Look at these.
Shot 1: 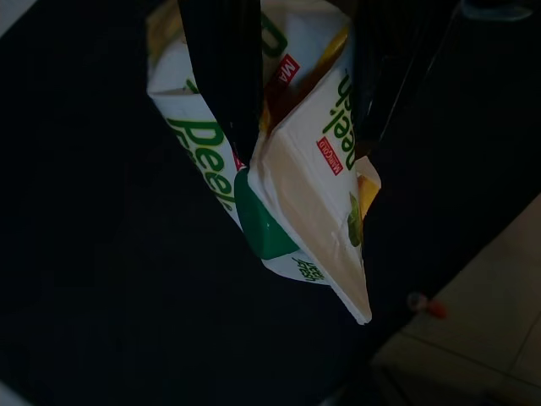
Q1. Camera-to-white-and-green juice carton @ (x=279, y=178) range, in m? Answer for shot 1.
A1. ~0.076m

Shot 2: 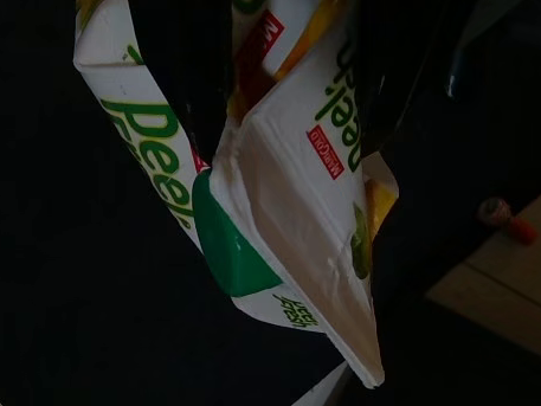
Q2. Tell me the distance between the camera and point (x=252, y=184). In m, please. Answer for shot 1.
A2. ~0.078m

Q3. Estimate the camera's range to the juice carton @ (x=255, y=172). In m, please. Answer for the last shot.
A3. ~0.082m

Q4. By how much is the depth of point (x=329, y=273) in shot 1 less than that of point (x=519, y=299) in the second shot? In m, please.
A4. 0.649m

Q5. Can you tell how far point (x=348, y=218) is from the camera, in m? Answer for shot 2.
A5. ~0.093m

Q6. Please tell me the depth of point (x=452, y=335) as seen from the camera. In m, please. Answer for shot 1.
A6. ~0.795m

